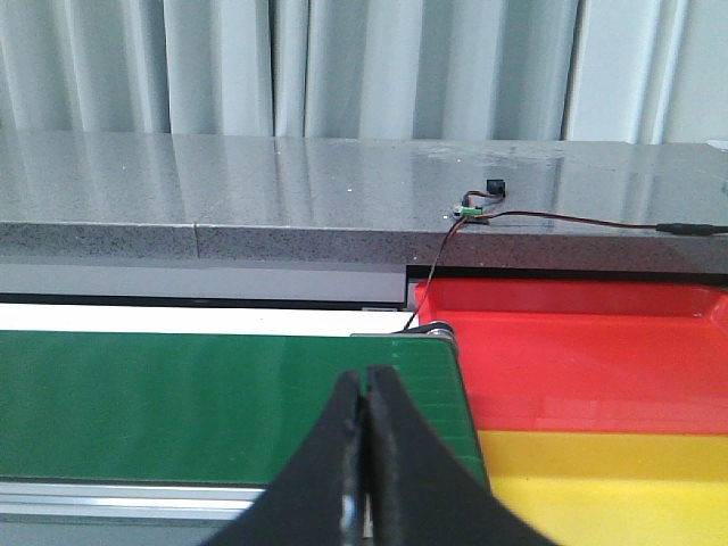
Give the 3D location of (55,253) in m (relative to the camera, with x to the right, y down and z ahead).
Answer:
(-0.323, -0.007, 0.599)

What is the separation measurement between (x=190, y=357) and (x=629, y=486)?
30.3cm

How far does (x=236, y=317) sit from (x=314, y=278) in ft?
0.307

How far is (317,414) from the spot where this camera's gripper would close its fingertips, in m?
0.220

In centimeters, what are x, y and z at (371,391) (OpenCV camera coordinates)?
(0.2, 2.4, 10.1)

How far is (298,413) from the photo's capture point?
0.328 metres

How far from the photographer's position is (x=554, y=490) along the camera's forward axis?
365 mm

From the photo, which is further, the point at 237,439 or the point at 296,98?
the point at 296,98

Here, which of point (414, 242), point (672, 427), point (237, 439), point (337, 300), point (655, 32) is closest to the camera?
point (237, 439)

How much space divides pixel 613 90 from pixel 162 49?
2.915 feet

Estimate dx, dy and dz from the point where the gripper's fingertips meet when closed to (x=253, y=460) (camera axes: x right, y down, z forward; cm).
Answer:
(-5.9, 7.2, 17.6)

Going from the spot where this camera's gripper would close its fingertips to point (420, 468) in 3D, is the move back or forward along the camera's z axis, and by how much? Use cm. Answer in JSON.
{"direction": "back", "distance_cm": 4.0}

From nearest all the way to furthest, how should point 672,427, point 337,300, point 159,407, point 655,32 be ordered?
point 159,407
point 672,427
point 337,300
point 655,32

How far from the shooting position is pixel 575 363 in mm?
510

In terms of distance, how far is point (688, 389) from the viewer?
471mm

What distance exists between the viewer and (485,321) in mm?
586

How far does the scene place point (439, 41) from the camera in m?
1.099

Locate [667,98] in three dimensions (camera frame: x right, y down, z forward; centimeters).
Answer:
(58.1, -30.5, 107.0)

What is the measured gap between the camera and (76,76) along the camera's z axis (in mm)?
1131

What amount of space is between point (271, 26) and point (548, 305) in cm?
79.7

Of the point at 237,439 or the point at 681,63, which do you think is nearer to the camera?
the point at 237,439

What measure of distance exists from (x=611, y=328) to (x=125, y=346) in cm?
45.6

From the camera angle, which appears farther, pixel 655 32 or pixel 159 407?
pixel 655 32

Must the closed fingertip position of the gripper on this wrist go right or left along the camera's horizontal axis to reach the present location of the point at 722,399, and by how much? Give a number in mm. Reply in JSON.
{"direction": "right", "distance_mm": 292}

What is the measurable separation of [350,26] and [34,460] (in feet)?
3.269

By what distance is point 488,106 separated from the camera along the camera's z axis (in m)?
1.115

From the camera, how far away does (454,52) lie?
1.116 metres
